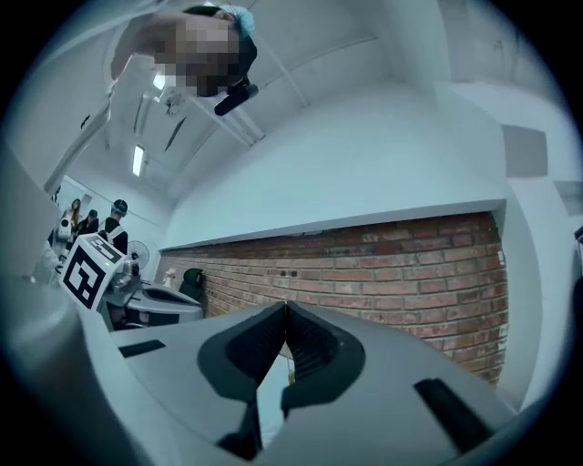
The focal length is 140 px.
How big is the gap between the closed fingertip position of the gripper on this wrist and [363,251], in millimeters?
584

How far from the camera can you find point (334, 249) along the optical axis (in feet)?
2.163

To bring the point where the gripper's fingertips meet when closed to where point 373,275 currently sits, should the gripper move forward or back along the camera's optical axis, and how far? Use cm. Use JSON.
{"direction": "forward", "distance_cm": 41.2}

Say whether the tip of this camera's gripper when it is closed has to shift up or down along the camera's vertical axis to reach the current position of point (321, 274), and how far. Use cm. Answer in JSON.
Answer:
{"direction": "down", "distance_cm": 14.6}

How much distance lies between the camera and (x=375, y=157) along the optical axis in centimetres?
56.8

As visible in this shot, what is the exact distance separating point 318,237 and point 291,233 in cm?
15.5

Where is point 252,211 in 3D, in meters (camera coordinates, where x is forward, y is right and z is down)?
(0.921, -0.258, -0.153)

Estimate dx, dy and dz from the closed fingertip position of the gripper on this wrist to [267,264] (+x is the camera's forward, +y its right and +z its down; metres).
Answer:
(0.744, -0.138, 0.141)

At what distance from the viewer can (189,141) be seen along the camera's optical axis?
6.041 ft

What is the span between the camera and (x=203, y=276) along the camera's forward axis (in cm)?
123.1

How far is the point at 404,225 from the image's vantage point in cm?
51.4

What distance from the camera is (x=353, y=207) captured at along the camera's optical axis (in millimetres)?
545

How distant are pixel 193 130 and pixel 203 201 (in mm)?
1321

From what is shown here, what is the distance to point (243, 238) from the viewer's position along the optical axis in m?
0.951

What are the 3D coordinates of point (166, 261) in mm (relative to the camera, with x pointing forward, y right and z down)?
(2429, -2774, 624)

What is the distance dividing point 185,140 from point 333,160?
271.6 centimetres

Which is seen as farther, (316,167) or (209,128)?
(209,128)

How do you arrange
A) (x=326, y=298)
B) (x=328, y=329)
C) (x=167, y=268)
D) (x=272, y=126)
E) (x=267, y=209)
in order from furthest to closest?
(x=167, y=268) → (x=272, y=126) → (x=267, y=209) → (x=326, y=298) → (x=328, y=329)

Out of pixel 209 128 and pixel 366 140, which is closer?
pixel 366 140

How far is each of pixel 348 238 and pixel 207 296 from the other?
1.251m

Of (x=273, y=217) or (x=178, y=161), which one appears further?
(x=178, y=161)

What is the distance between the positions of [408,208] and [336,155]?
499mm

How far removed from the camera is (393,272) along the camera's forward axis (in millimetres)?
479

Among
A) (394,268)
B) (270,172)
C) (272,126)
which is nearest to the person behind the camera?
(394,268)

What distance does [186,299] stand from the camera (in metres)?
0.166

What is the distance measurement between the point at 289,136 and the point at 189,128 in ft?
6.270

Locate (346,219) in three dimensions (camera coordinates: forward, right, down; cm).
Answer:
(56.4, 24.2, -6.0)
